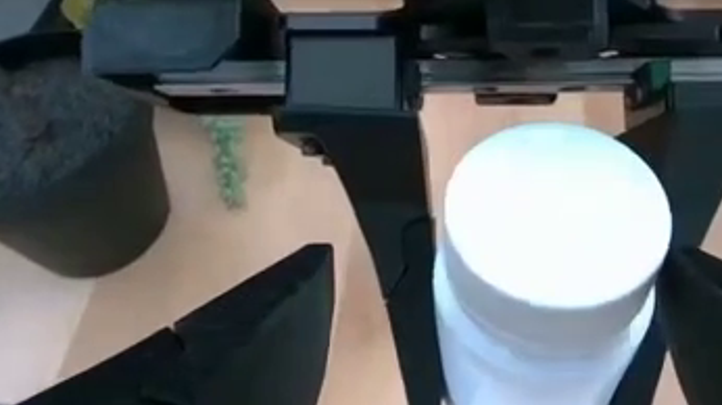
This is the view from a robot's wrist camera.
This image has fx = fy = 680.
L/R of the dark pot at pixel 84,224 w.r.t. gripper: left
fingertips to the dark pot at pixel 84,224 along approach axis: 19.8 centimetres
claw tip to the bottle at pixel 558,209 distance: 1.8 centimetres
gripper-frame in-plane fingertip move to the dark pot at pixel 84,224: 18.1 centimetres left, 8.4 centimetres down
